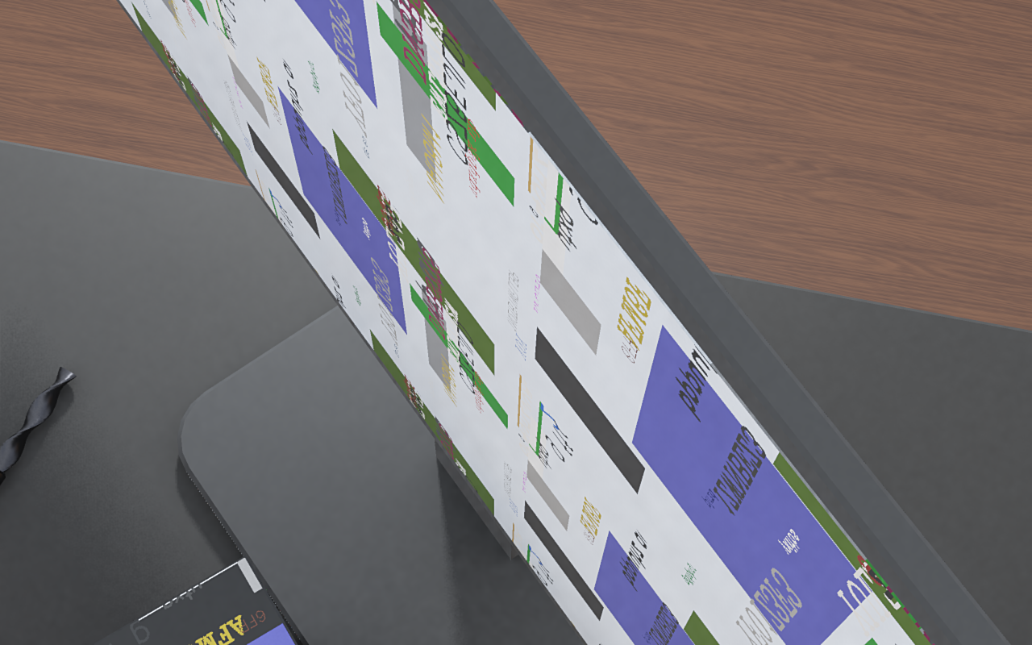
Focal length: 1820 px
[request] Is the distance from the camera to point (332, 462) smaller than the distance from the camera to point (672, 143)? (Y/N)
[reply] Y
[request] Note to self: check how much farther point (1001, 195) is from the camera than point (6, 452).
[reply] about 99.1 cm
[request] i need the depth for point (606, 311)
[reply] about 37.0 cm
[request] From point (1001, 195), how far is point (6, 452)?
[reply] about 122.1 cm
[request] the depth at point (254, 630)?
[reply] about 60.3 cm
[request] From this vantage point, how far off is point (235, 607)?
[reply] about 60.6 cm
